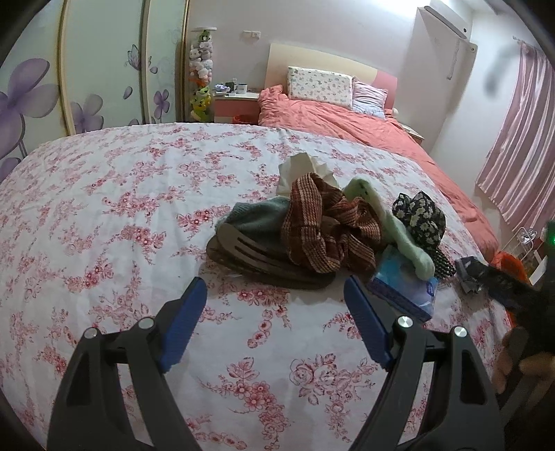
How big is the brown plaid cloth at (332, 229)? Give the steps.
Real span ≈ 6.9 cm
Edge pixels: (322, 273), (342, 192)
Span in pixels = sqrt((342 - 322)^2 + (273 - 192)^2) = 83 px
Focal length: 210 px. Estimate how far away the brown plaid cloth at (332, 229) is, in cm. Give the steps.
Distance from the camera = focal length * real span / span in pixels = 210 * 6.9 / 83 = 17.5 cm
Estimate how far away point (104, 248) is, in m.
0.16
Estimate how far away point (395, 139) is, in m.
1.45
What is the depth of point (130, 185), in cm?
22.6
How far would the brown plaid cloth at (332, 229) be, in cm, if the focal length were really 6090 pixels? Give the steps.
Distance from the camera = focal length * real span / span in pixels = 6090 * 6.9 / 83 = 506.3 cm
